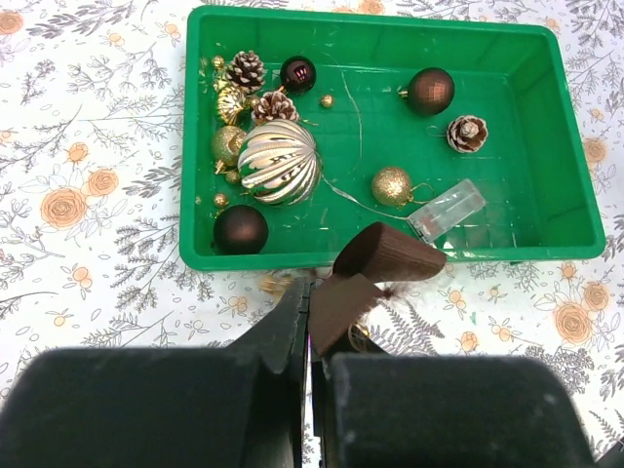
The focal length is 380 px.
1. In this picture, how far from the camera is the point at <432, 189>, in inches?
15.6 in.
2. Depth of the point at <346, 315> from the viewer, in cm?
It's 10.0 cm away.
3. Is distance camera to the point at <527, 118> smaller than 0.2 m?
nope
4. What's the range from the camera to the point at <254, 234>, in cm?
Maybe 32.1 cm.
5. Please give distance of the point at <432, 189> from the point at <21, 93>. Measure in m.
Roughly 0.420 m in a straight line.
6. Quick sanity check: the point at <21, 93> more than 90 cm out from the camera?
nope
